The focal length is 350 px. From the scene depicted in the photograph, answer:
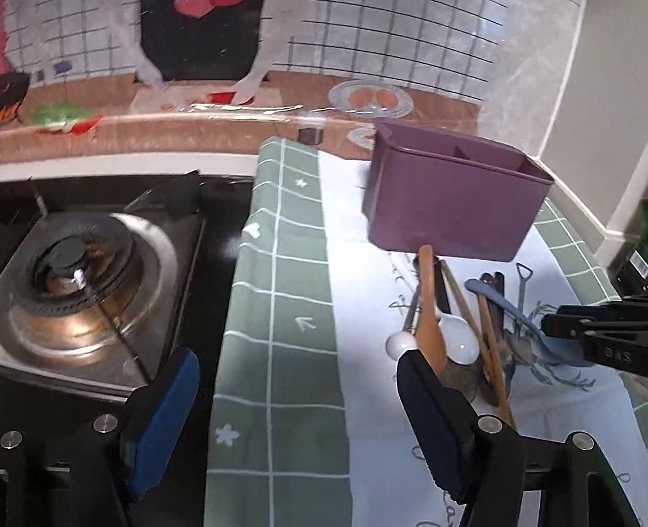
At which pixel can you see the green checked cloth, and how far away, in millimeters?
[272,330], 244 millimeters

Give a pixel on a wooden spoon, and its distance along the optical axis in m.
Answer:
[429,309], 0.277 m

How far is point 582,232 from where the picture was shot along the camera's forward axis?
403 mm

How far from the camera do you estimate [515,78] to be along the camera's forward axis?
1.364ft

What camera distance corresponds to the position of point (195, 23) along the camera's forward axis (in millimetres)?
338

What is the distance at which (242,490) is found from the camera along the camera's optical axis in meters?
0.15

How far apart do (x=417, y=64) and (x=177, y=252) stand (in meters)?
0.38

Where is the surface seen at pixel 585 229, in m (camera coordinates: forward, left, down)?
(0.398, -0.376, -0.047)

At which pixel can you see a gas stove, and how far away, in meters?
(79, 284), 0.215 meters

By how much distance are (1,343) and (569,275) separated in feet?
1.93

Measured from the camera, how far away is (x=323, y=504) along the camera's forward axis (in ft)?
0.53

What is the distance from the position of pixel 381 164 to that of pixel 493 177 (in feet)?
0.35

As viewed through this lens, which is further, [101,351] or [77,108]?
[77,108]

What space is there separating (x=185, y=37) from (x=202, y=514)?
481 millimetres

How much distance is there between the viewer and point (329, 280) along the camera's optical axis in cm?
30.3

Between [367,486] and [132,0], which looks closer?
[367,486]

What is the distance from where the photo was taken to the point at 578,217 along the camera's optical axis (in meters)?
0.41

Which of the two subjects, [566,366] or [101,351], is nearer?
[101,351]

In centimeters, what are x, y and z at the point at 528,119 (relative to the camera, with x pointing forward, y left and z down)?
(46.2, -33.6, -22.8)

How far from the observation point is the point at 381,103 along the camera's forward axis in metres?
0.44
